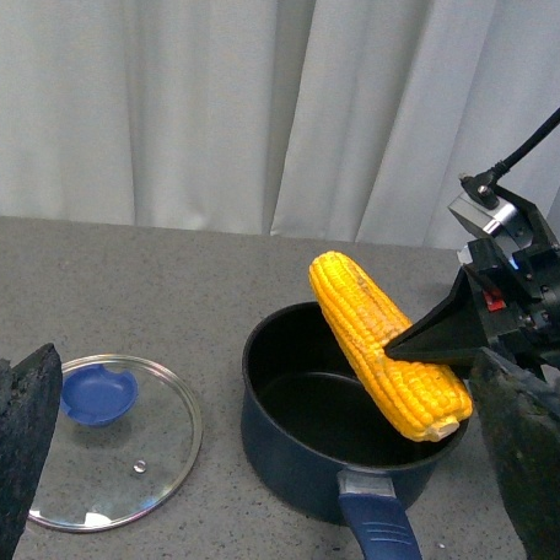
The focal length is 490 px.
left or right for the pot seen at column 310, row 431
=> Right.
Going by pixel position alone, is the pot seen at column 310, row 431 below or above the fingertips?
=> Below.
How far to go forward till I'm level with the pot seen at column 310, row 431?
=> Roughly 21.6 centimetres.
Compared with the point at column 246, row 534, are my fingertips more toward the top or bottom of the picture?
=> Top.
